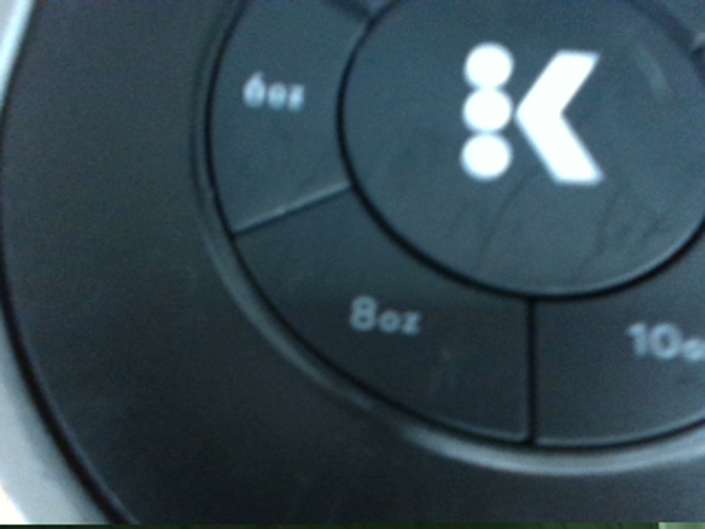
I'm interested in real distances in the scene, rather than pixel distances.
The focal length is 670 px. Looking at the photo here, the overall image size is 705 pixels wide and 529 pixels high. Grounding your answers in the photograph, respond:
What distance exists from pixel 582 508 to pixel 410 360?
20 millimetres

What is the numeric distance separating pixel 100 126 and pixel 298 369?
0.109 feet

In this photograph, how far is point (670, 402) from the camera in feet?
0.20

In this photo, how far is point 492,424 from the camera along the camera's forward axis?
0.202 ft

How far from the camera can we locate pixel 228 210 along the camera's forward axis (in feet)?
0.23

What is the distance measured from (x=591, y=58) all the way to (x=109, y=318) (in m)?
0.06

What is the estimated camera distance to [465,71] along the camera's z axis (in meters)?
0.07

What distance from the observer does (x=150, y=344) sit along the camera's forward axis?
6.4cm

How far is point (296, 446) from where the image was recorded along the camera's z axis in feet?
0.20

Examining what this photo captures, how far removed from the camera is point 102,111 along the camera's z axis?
0.07 metres

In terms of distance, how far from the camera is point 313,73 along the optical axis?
0.07 metres

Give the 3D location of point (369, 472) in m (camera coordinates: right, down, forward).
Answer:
(0.000, 0.018, 0.060)

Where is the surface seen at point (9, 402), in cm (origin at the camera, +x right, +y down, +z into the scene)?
(-3.2, 1.2, 6.1)

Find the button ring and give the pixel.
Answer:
(375, 331)

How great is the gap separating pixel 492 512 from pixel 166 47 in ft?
0.19
